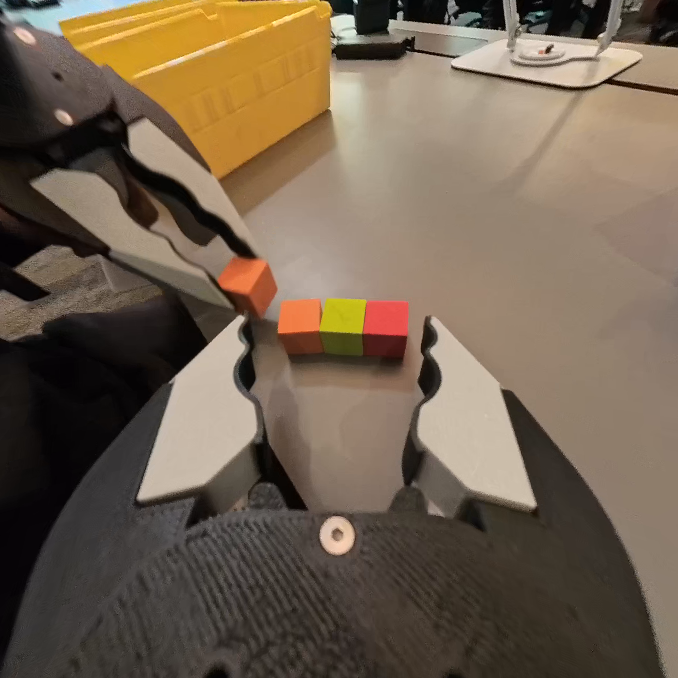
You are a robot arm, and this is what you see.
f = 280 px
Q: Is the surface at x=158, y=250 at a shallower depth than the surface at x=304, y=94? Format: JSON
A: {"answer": true}
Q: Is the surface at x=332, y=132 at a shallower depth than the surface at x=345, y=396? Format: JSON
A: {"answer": false}
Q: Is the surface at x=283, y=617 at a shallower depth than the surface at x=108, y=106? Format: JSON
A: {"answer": true}
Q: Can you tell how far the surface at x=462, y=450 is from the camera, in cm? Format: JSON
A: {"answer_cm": 6.9}
